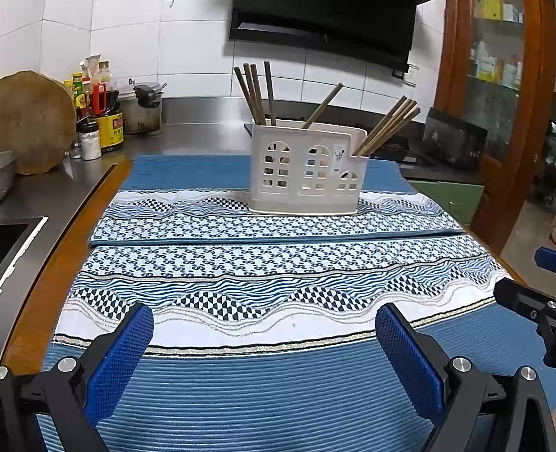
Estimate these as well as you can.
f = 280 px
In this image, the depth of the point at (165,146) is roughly 79.8 centimeters.
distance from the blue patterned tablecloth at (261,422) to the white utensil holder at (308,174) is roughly 34.5 centimeters
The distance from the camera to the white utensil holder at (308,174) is 42.5 centimeters.
